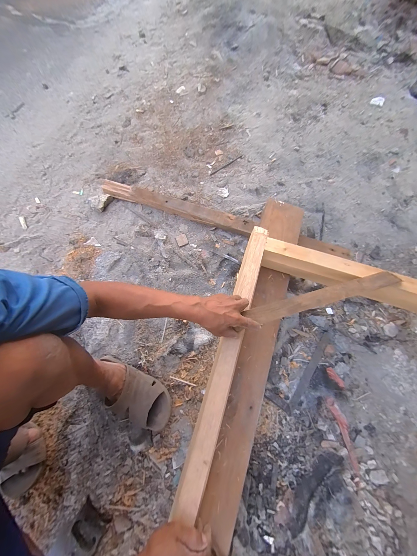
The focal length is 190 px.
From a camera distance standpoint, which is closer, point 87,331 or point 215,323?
point 215,323

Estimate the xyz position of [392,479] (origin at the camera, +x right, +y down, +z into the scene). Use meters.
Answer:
(0.532, 0.582, 0.544)

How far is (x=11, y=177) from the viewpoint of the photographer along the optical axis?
741 millimetres

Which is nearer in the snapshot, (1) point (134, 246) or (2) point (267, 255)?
(2) point (267, 255)

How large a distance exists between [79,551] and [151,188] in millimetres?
1133

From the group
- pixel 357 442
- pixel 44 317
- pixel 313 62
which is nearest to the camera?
pixel 44 317

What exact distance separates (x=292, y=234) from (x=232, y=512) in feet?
2.655

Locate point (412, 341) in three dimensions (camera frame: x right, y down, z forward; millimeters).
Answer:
(723, 226, 666)

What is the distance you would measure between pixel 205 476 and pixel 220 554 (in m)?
0.205

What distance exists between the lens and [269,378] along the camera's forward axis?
1.987 feet

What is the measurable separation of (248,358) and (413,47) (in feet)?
7.267

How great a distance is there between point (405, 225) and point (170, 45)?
1547 millimetres

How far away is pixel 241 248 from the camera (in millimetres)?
759

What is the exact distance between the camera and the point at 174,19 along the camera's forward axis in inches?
46.71

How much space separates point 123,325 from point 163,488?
18.79 inches

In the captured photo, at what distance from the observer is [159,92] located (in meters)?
0.948

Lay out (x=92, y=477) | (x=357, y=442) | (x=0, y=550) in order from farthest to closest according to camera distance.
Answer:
(x=357, y=442) → (x=92, y=477) → (x=0, y=550)

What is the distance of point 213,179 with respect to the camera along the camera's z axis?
33.68 inches

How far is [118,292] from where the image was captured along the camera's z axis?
377 millimetres

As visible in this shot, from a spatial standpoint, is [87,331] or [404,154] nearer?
[87,331]

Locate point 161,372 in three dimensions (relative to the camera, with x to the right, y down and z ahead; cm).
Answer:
(-15.3, 30.7, 60.8)

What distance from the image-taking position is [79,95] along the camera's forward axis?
0.884 meters

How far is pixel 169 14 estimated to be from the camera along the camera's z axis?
1.196m
